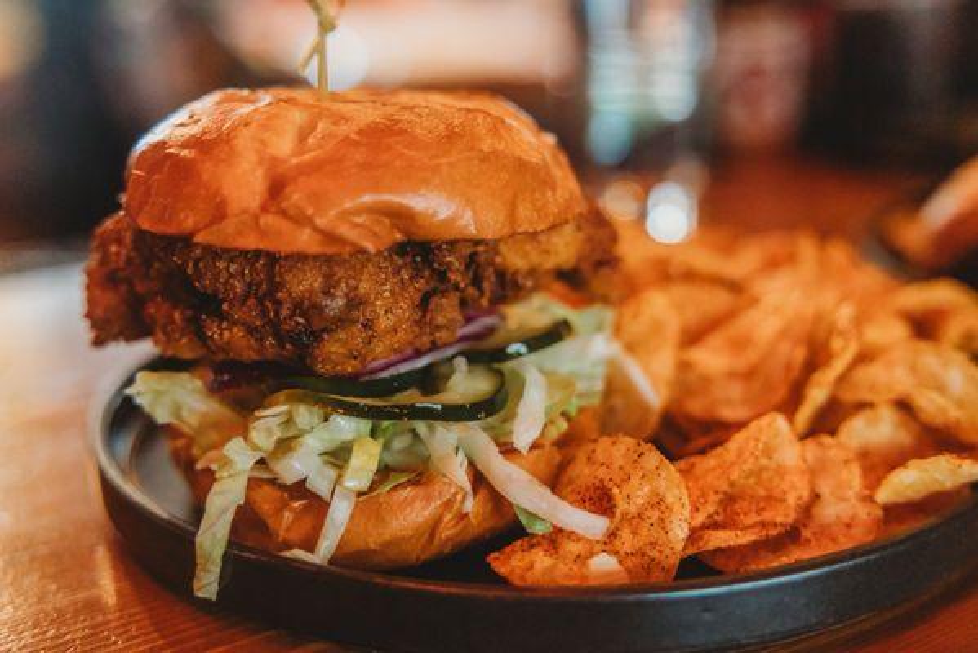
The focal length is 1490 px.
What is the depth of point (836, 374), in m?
0.413
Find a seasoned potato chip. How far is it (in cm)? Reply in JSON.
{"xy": [631, 516], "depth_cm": 35.5}
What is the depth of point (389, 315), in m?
0.367
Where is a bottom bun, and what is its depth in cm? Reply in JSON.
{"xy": [374, 516], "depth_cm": 36.0}
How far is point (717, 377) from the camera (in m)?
0.436
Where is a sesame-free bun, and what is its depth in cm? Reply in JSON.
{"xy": [346, 170], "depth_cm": 35.1}
